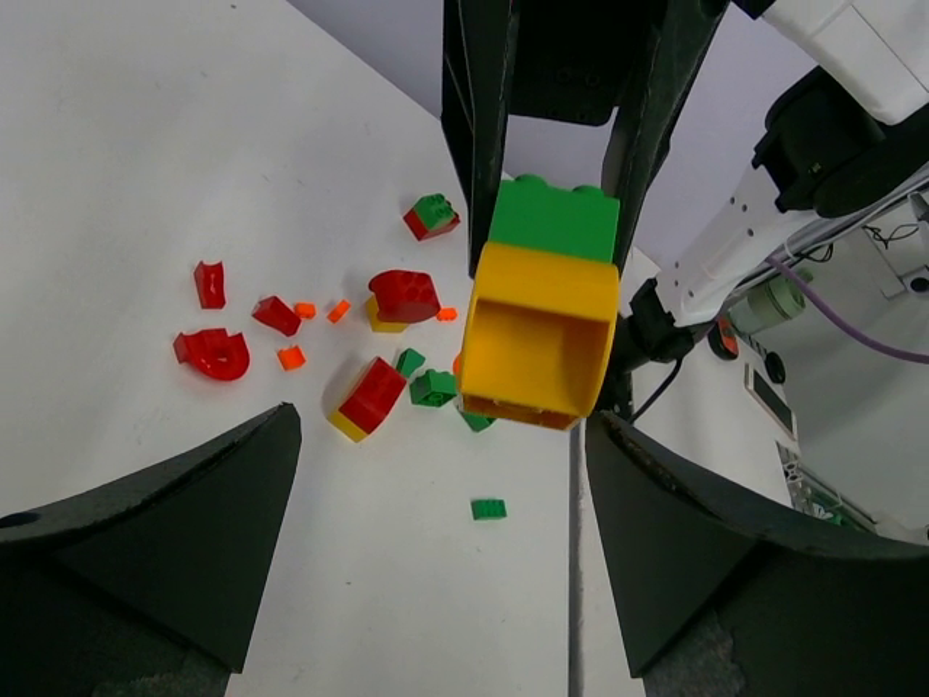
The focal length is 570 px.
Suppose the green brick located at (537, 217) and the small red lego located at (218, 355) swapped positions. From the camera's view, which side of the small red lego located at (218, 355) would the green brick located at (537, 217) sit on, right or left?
left
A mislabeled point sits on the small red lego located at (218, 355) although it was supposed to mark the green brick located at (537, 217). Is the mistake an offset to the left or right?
left
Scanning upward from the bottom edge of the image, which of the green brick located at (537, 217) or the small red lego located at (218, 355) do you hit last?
the green brick
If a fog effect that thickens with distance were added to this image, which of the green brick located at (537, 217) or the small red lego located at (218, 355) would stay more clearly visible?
the green brick
